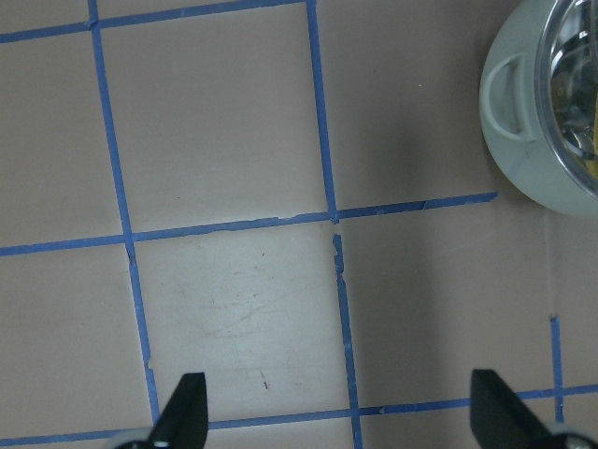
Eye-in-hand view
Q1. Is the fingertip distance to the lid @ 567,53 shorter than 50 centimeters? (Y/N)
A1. Y.

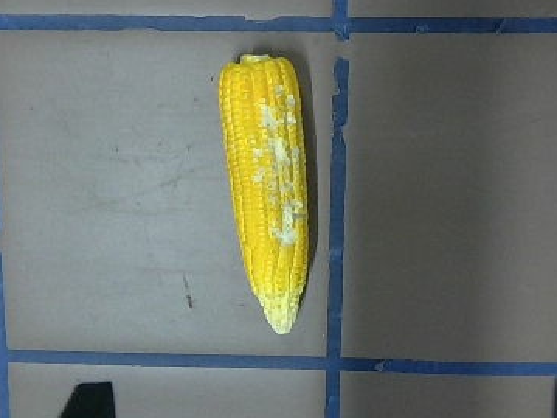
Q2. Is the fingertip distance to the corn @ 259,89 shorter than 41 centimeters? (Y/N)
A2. Y.

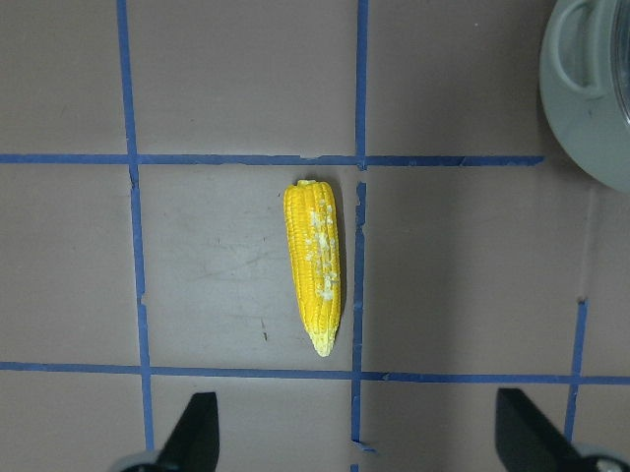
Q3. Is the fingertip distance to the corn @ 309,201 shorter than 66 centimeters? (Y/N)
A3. Y.

